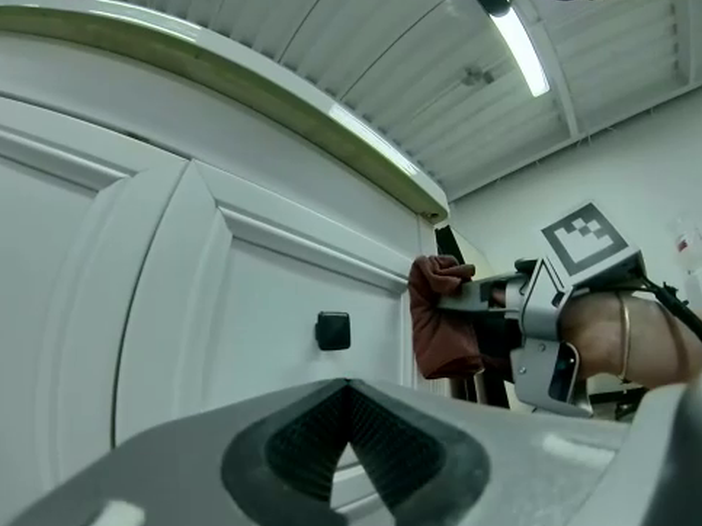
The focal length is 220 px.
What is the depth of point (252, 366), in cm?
14.2
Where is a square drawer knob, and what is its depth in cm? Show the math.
Position in the image: (333, 329)
Edge pixels: (332, 311), (332, 350)
Size in pixels = 350 - 311 = 39 px
Physical size ~ 3.1 cm
Distance = focal length * physical size / size in pixels = 220 * 3.1 / 39 = 17.5 cm
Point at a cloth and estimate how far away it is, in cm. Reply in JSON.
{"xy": [445, 320], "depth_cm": 22.1}
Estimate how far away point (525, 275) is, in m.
0.15
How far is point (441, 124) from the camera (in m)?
2.00
